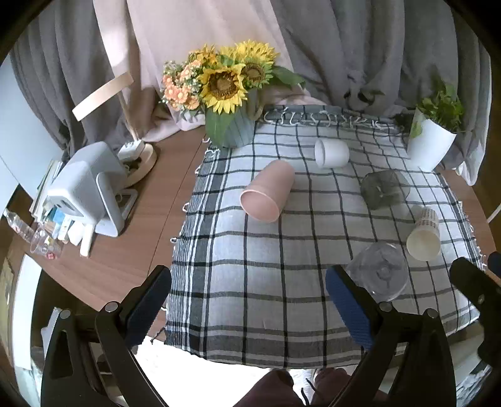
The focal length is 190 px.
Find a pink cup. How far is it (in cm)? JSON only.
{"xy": [268, 191], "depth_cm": 28.9}
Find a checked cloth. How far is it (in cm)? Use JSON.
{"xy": [247, 298], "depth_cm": 26.5}
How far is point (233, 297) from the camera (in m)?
0.269
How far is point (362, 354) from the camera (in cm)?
18.3
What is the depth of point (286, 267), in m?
0.286
